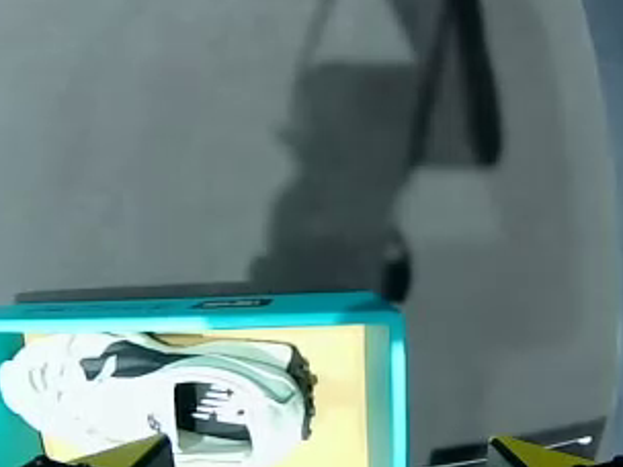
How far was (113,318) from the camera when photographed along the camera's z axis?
0.805ft

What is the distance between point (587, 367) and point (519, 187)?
205 mm

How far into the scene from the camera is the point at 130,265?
1.256 feet

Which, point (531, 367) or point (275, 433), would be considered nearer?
point (275, 433)

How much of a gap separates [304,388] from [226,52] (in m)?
0.320

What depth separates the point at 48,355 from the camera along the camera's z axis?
317 millimetres

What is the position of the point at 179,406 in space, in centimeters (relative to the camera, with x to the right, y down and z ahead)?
(-11.1, 13.8, 32.3)

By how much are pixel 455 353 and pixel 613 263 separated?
0.669ft

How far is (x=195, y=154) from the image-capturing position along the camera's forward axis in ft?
1.269

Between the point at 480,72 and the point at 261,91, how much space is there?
21.3 centimetres

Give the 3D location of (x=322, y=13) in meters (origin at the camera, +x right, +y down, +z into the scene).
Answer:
(0.007, -0.219, 0.391)

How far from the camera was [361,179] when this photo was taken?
1.259ft

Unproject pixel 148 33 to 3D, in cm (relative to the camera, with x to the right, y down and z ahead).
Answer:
(-16.9, -20.9, 39.3)

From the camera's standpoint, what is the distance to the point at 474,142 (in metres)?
0.384

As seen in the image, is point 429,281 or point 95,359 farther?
point 429,281

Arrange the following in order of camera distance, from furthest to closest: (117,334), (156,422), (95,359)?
(117,334) > (95,359) > (156,422)

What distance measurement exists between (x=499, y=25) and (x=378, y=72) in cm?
14.8

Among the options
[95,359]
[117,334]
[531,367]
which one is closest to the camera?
[95,359]

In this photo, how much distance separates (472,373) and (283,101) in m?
0.310

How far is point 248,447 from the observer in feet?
0.973

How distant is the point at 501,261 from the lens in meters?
0.379

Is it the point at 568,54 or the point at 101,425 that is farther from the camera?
the point at 568,54

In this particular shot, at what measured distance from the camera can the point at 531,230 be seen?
38.0 centimetres
